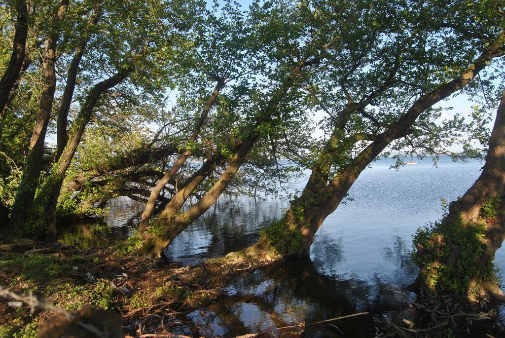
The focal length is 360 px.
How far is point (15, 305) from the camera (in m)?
6.27
